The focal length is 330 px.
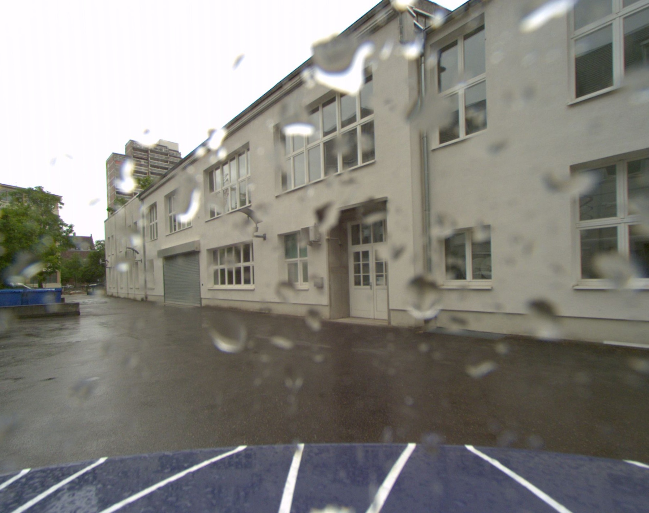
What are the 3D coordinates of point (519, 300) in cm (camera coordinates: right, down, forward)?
(417, 96, 737)

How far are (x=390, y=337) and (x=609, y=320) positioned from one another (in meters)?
4.28

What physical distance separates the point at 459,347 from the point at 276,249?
7.40 metres

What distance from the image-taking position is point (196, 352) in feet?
23.8

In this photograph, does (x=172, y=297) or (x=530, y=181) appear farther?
(x=172, y=297)

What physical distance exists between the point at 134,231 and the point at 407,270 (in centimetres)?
2715

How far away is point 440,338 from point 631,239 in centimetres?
395

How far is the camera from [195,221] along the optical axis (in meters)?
18.6

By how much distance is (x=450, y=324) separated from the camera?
8.48 meters

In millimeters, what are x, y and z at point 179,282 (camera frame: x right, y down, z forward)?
(-9484, 1696, 20645)

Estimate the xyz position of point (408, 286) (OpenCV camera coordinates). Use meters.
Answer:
(2.14, 0.81, 8.66)

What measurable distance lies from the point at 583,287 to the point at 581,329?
860mm

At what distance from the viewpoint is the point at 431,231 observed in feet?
29.0

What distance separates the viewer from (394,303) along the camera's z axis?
8.92m

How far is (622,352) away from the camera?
6.18 meters

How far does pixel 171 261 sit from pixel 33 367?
1607 cm

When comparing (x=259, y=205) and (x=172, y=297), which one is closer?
(x=259, y=205)

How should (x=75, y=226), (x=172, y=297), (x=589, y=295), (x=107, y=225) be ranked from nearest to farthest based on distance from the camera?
(x=589, y=295) → (x=172, y=297) → (x=107, y=225) → (x=75, y=226)

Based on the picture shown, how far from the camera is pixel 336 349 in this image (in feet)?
23.8

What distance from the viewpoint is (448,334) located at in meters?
8.57

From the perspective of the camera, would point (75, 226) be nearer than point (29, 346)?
No

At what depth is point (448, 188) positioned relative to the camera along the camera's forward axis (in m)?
8.59

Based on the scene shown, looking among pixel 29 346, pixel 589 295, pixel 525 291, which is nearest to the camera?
pixel 589 295
